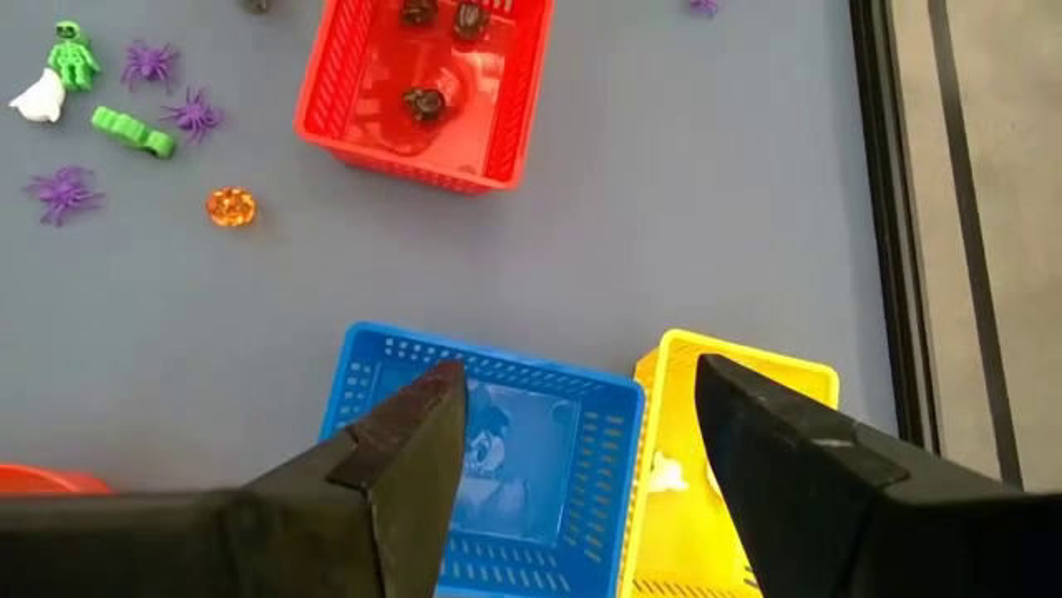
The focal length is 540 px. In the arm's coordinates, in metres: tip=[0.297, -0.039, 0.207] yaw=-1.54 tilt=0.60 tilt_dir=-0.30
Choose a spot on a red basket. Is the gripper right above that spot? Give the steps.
Red basket: at (377, 57)
Spot straight below the gripper: (466, 401)
Offset right in the picture ≈ -0.061 m
Offset up in the picture ≈ 0.205 m
Picture right, in the arm's axes = (cos(yaw), sin(yaw)) = (cos(-1.54), sin(-1.54)) = (0.031, -1.000)
Picture up, in the arm's axes = (-sin(yaw), cos(yaw)) = (1.000, 0.031)
Move = offset right × picture right + offset up × picture up = -0.061 × (0.031, -1.000) + 0.205 × (1.000, 0.031) = (0.203, 0.067) m
New position = tip + move = (0.297, -0.039) + (0.203, 0.067) = (0.500, 0.028) m
Distance to move = √(0.203² + 0.067²) = 0.214 m
Lined up (within 0.02 m)? 0.214 ≥ 0.02, so no
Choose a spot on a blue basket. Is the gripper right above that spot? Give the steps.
Blue basket: at (555, 414)
Spot straight below the gripper: (466, 401)
Offset right in the picture ≈ 0.053 m
Offset up in the picture ≈ -0.008 m
Picture right, in the arm's axes = (cos(yaw), sin(yaw)) = (cos(-1.54), sin(-1.54)) = (0.031, -1.000)
Picture up, in the arm's axes = (-sin(yaw), cos(yaw)) = (1.000, 0.031)
Move = offset right × picture right + offset up × picture up = 0.053 × (0.031, -1.000) + (-0.008) × (1.000, 0.031) = (-0.006, -0.053) m
New position = tip + move = (0.297, -0.039) + (-0.006, -0.053) = (0.291, -0.092) m
Distance to move = √((-0.006)² + (-0.053)²) = 0.053 m
Lined up (within 0.02 m)? 0.053 ≥ 0.02, so no
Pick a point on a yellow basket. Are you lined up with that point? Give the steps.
Yellow basket: at (684, 553)
Spot straight below the gripper: (466, 401)
Offset right in the picture ≈ 0.135 m
Offset up in the picture ≈ -0.091 m
Picture right, in the arm's axes = (cos(yaw), sin(yaw)) = (cos(-1.54), sin(-1.54)) = (0.031, -1.000)
Picture up, in the arm's axes = (-sin(yaw), cos(yaw)) = (1.000, 0.031)
Move = offset right × picture right + offset up × picture up = 0.135 × (0.031, -1.000) + (-0.091) × (1.000, 0.031) = (-0.087, -0.138) m
New position = tip + move = (0.297, -0.039) + (-0.087, -0.138) = (0.210, -0.177) m
Distance to move = √((-0.087)² + (-0.138)²) = 0.163 m
Lined up (within 0.02 m)? 0.163 ≥ 0.02, so no
